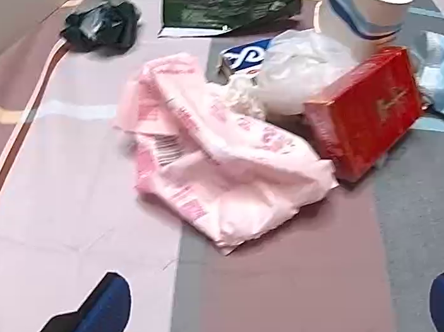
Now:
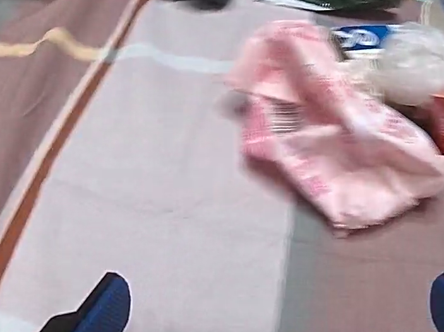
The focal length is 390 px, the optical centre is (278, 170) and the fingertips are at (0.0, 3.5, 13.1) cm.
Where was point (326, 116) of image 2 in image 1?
[195, 144]
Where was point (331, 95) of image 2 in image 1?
[192, 124]
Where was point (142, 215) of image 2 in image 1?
[56, 255]
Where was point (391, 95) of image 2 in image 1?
[273, 108]
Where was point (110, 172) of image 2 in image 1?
[31, 221]
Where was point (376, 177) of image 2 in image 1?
[251, 193]
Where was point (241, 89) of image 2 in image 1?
[127, 130]
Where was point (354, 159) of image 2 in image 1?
[227, 179]
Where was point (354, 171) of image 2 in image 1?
[230, 190]
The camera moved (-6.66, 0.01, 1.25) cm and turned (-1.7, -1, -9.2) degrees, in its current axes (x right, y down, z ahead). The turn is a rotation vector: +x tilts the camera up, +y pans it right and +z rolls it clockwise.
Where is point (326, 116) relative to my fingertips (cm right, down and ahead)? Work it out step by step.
In image 1: (195, 144)
Lens distortion: small
Corrected for the turn = (195, 144) rotated by (1.7, 1, 9.2) degrees = (208, 120)
Parallax in x = 208 − 326 = -118 px
Pixels from centre = 208 − 278 = -70 px
Depth = (focal length × move right − pixels from centre × move ahead) / parallax = (390 × (-6.66) − (-70) × 1.25) / (-118) = (-2597.4 − (-87.5)) / (-118) = -2509.9 / (-118) = 21.3 cm
Right of the camera = (x − centre x) × depth / focal length = (326 − 278) × 21.3 / 390 = 2.6 cm
Down from the camera = (y − centre y) × depth / focal length = (116 − 170) × 21.3 / 390 = -2.9 cm
Offset = (right, down, depth) − fingertips = (2.6, -2.9, 21.3) − (0.0, 3.5, 13.1) = (2.6, -6.4, 8.2) cm
Is that point where the fingertips would close? no
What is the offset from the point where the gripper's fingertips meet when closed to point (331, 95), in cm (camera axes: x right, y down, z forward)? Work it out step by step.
In image 1: (192, 124)
Lens distortion: small
Corrected for the turn = (192, 124) rotated by (1.7, 1, 9.2) degrees = (208, 100)
Parallax in x = 208 − 331 = -123 px
Pixels from centre = 208 − 278 = -70 px
Depth = (focal length × move right − pixels from centre × move ahead) / parallax = (390 × (-6.66) − (-70) × 1.25) / (-123) = (-2597.4 − (-87.5)) / (-123) = -2509.9 / (-123) = 20.4 cm
Right of the camera = (x − centre x) × depth / focal length = (331 − 278) × 20.4 / 390 = 2.8 cm
Down from the camera = (y − centre y) × depth / focal length = (95 − 170) × 20.4 / 390 = -3.9 cm
Offset = (right, down, depth) − fingertips = (2.8, -3.9, 20.4) − (0.0, 3.5, 13.1) = (2.8, -7.4, 7.3) cm
Is that point where the fingertips would close? no
